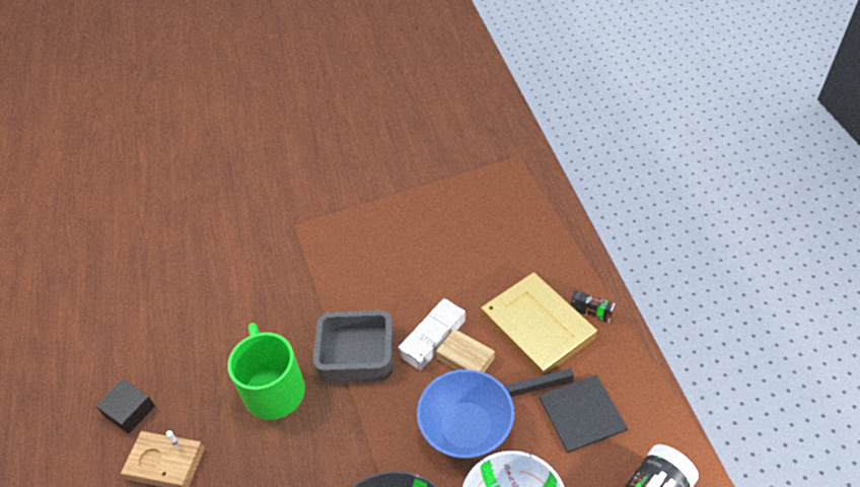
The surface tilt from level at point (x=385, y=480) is 60 deg.
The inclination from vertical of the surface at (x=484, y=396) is 42 deg.
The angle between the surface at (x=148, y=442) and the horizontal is 1 deg.
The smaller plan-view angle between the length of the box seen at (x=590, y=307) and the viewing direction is 59 deg.
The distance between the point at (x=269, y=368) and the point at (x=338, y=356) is 4 inches.
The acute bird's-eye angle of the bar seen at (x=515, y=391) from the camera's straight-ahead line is 80 deg.
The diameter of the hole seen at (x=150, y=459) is 1 inch.
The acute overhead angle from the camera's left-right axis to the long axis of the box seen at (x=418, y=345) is 51 deg.
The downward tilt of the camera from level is 50 deg.
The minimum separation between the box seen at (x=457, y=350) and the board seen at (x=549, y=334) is 1 inch.
